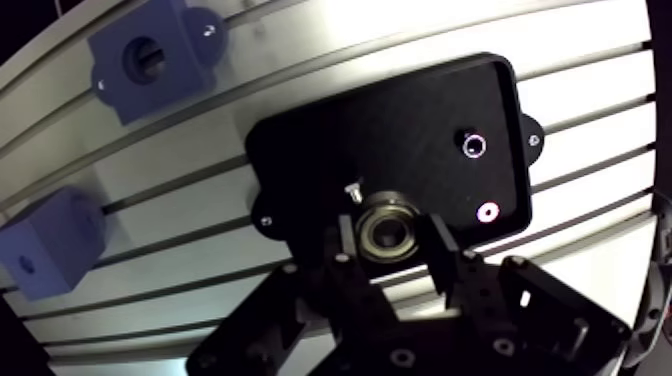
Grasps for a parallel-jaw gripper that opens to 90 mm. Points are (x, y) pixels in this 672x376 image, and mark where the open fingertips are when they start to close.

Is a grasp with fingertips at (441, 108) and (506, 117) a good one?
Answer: No

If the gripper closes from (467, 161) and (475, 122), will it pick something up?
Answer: Yes

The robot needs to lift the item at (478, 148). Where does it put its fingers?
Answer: [[451, 162], [486, 122]]

